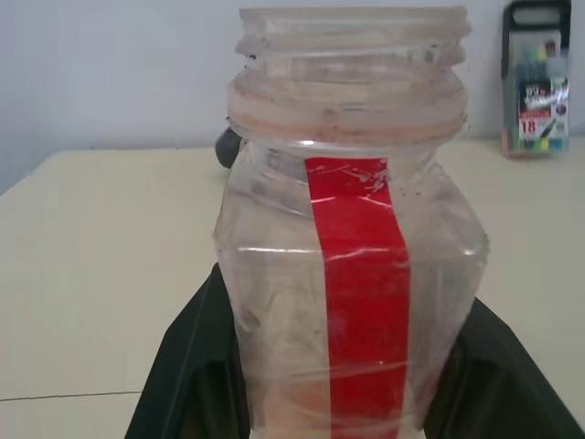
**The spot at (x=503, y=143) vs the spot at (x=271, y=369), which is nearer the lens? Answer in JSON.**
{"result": "spot at (x=271, y=369)"}

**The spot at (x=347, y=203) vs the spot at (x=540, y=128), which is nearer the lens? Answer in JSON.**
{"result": "spot at (x=347, y=203)"}

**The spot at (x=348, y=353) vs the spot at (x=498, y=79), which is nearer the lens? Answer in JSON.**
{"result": "spot at (x=348, y=353)"}

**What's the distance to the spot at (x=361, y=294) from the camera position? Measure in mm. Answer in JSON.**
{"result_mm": 60}

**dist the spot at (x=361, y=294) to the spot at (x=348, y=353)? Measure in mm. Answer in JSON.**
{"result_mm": 11}

